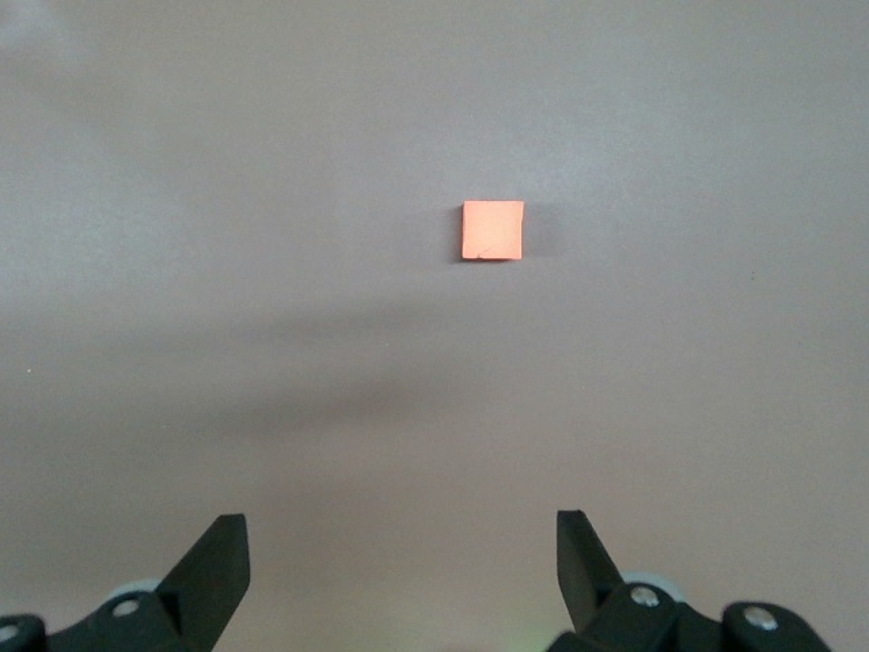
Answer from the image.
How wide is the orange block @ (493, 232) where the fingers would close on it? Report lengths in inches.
2.8 inches.

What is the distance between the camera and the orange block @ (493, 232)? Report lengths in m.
0.573 metres.

